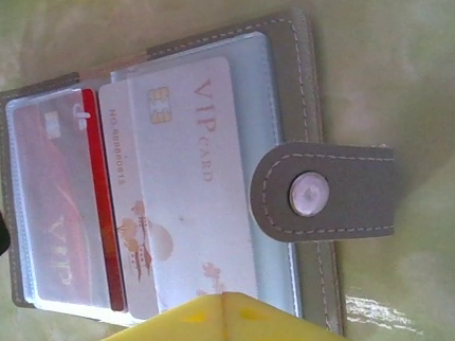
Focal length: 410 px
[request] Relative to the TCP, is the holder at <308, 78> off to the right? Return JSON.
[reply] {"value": true}
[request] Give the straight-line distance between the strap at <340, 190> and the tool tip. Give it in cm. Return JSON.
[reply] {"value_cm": 3.9}
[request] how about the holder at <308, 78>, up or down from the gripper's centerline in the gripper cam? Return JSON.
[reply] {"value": "up"}
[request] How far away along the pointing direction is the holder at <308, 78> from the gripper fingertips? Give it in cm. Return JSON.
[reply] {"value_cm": 4.5}
